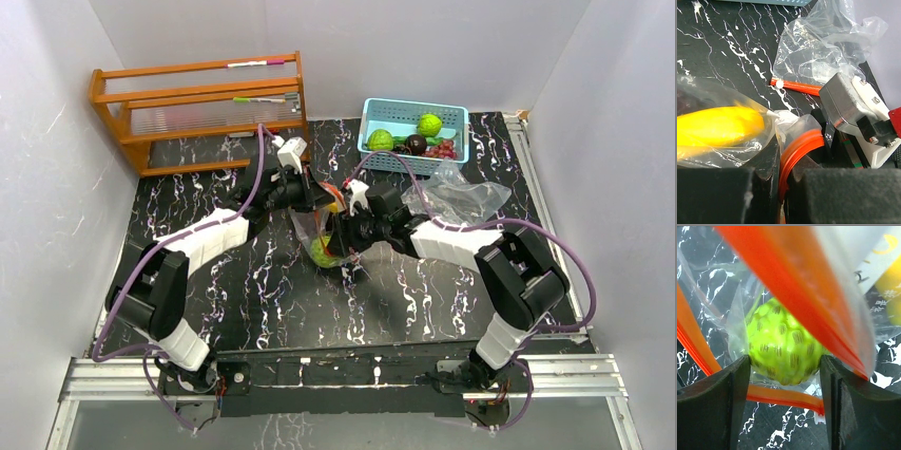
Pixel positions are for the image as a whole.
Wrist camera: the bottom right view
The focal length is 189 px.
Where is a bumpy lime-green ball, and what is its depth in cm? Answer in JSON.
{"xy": [782, 340], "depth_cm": 12.0}
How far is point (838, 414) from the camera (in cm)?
8.6
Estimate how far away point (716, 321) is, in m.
0.275
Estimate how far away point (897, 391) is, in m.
0.167
